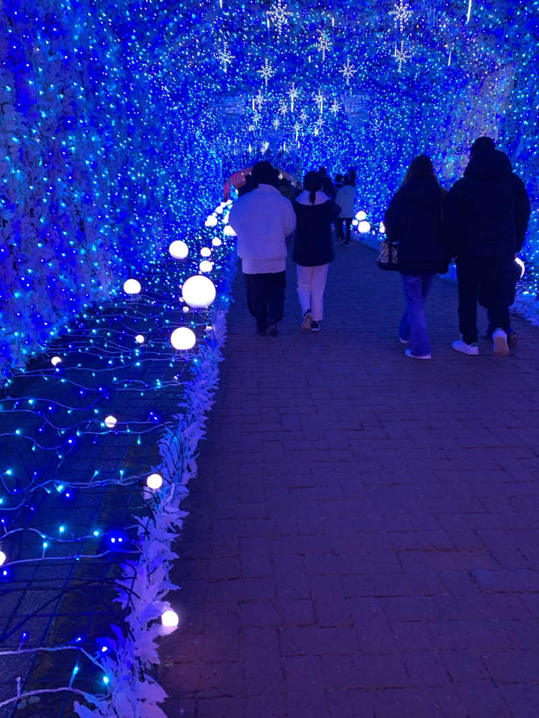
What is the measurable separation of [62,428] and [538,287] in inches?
284

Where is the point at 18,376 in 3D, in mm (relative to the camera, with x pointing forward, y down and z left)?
(4648, 154, 2208)

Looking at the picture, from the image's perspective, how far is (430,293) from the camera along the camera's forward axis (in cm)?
918

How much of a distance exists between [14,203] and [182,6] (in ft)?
21.7

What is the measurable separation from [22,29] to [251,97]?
17649 mm

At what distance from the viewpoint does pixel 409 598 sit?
2.47 meters

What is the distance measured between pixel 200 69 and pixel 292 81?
4.35 meters

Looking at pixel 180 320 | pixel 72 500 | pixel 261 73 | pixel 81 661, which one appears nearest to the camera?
pixel 81 661

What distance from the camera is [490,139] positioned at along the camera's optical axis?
17.2ft

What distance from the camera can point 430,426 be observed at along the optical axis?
13.9ft

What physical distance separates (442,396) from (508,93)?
7007mm

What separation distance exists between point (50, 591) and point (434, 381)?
3860 mm

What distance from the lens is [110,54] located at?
8.21 meters

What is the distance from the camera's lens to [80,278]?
266 inches

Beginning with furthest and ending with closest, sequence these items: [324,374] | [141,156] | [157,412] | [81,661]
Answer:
[141,156], [324,374], [157,412], [81,661]

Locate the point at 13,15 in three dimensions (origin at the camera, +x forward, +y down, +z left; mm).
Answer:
(5043, -3286, 2447)

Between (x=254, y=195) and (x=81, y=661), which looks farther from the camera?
(x=254, y=195)

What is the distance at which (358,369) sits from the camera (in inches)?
220

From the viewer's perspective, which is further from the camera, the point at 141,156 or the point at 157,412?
the point at 141,156

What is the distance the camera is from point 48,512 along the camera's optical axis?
3148mm

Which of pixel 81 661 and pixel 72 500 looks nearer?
pixel 81 661

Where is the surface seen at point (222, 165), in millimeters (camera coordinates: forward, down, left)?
(29125, -10660, 2581)

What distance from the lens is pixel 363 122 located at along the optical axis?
61.5 feet
